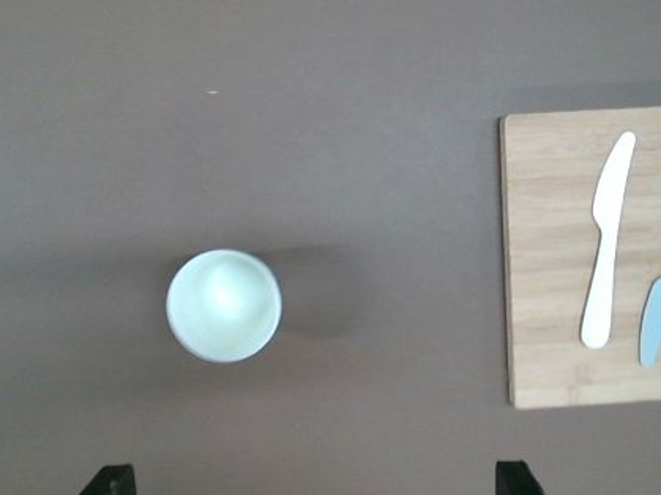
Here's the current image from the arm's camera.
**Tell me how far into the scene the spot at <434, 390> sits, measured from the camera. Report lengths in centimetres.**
That's 50.2 centimetres.

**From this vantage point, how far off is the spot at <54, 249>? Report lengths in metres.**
About 0.496 metres from the camera.

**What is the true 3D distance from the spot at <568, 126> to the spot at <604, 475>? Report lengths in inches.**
Just about 11.6 inches.

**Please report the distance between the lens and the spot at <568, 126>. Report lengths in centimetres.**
47.3 centimetres or so.

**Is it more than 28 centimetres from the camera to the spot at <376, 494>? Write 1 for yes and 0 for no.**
1

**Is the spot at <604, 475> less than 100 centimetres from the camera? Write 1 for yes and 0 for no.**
1

